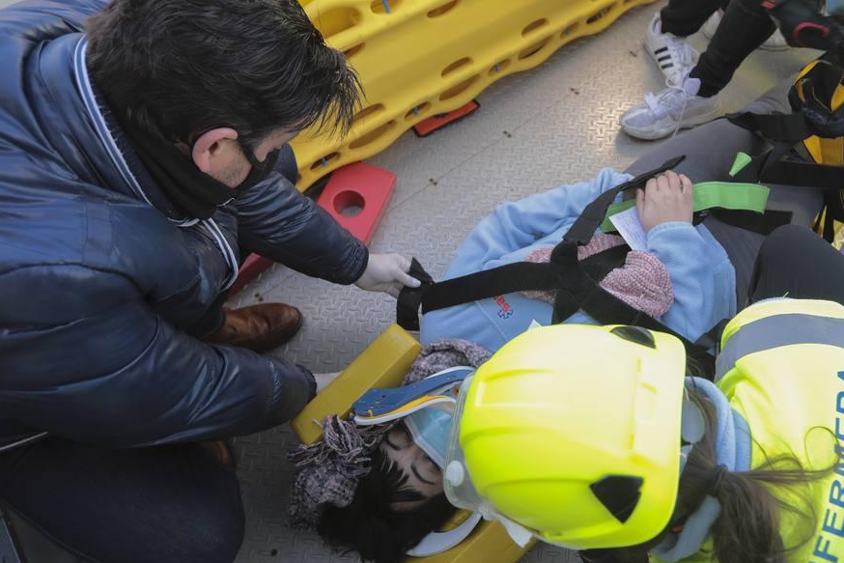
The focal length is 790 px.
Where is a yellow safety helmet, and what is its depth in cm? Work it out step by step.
Position in the image: (573, 435)
Endpoints: (445, 489), (683, 385)
Size in the image = sqrt((683 - 445)^2 + (489 - 385)^2) = 260 px
Physical size ≈ 26.3 cm
Distance = focal length * physical size / size in the image = 790 * 26.3 / 260 = 79.9 cm
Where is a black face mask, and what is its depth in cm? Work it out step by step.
Position in the image: (192, 179)
Endpoints: (139, 156), (250, 188)
Size in the image = sqrt((250 - 139)^2 + (188 - 156)^2) = 116 px
Physical size ≈ 14.3 cm
Distance = focal length * physical size / size in the image = 790 * 14.3 / 116 = 97.4 cm
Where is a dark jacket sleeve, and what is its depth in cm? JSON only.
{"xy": [90, 363], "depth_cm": 96.9}
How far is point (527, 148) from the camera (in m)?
1.99
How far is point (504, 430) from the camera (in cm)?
81.7
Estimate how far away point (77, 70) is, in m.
0.94
